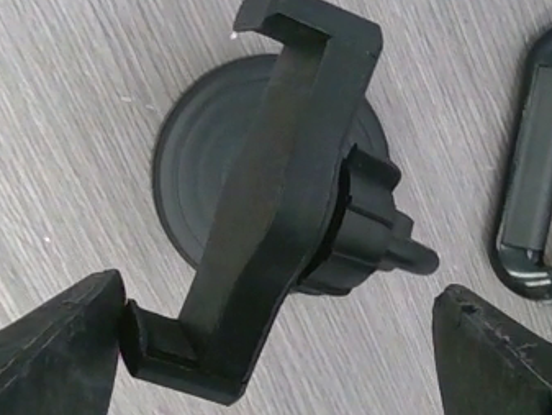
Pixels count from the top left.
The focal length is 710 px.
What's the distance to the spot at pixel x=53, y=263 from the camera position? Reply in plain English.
32.6 centimeters from the camera.

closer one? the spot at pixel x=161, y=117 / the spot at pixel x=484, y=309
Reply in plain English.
The spot at pixel x=484, y=309, by the look of it.

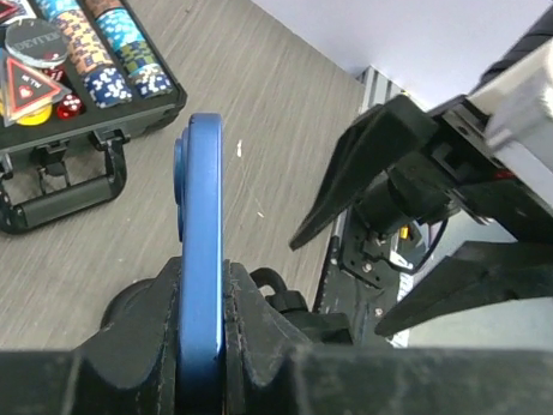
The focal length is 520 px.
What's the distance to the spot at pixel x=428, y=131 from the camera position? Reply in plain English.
22.5 centimeters from the camera.

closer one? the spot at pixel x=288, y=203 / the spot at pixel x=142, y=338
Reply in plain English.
The spot at pixel x=142, y=338, by the look of it.

